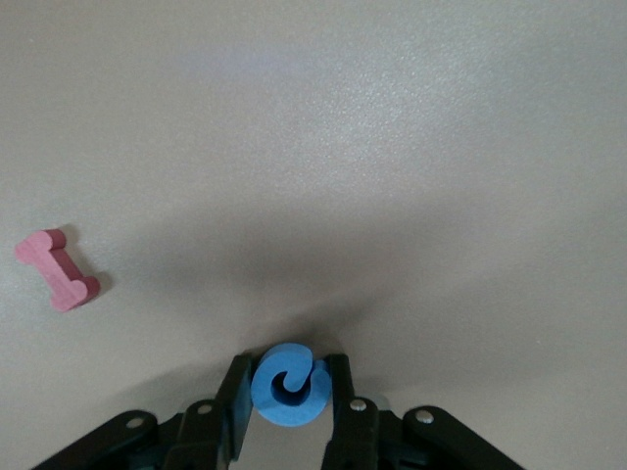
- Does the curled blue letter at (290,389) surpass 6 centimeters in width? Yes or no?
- no
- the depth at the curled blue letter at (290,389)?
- I'd estimate 14.8 centimeters.
